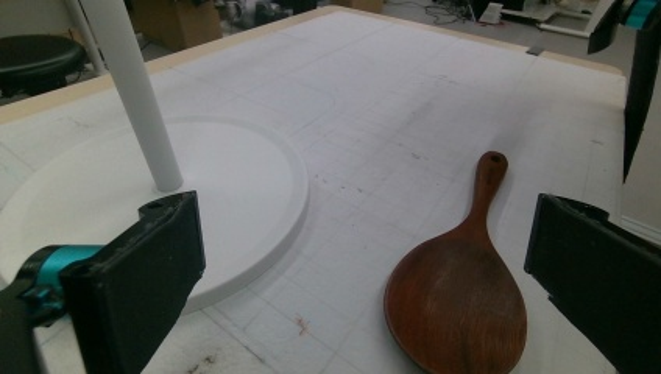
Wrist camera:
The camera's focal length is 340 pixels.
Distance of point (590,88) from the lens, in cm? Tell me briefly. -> From the viewpoint of this photo, point (590,88) is 46.9 centimetres away.
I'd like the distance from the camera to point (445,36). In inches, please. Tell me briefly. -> From where the picture was taken, point (445,36) is about 24.3 inches away.
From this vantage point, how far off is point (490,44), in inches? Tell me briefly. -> Measured from the camera, point (490,44) is 23.5 inches away.
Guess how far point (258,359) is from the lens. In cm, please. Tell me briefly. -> The distance from the camera to point (258,359) is 16.5 centimetres.
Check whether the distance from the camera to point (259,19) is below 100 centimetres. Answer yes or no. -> No.
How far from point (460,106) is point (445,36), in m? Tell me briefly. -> Measured point to point, point (445,36) and point (460,106) are 0.288 metres apart.
